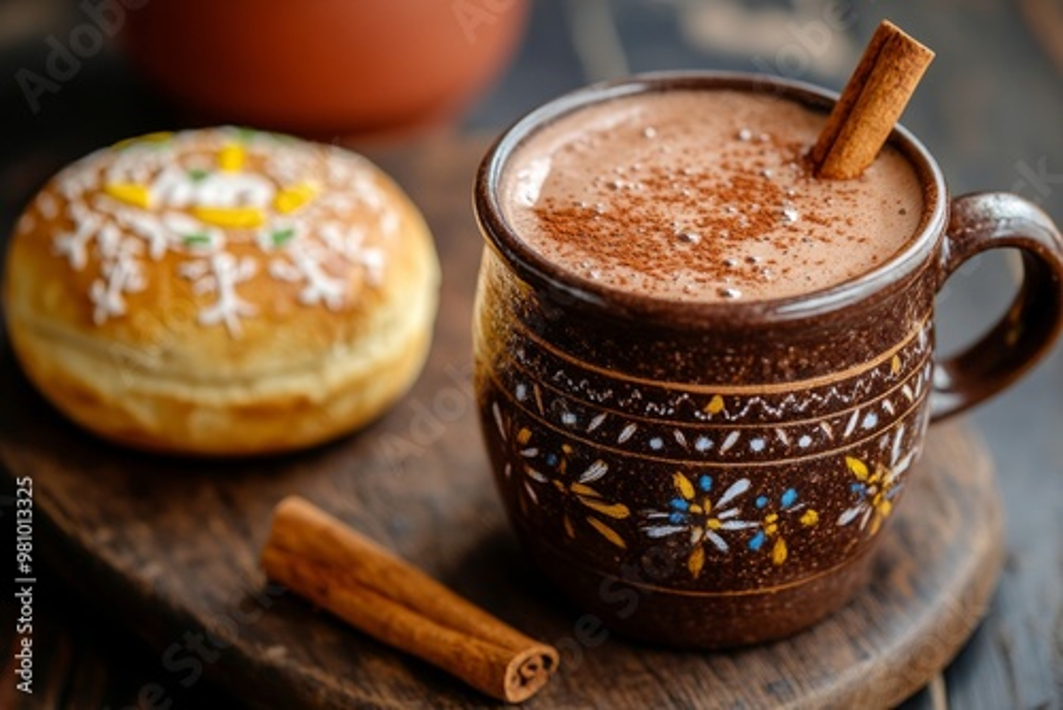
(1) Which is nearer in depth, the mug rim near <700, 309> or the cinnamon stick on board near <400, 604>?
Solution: It looks like the mug rim is nearer.
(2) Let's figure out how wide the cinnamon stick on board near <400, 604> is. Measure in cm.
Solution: About 1.5 centimeters, judging by the image.
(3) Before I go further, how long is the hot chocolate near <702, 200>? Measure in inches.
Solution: 3.0 inches, roughly.
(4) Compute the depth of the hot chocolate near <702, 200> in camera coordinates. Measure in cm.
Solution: Around 39.6 centimeters.
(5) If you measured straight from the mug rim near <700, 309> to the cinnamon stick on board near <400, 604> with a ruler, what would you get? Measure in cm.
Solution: roughly 9.4 centimeters
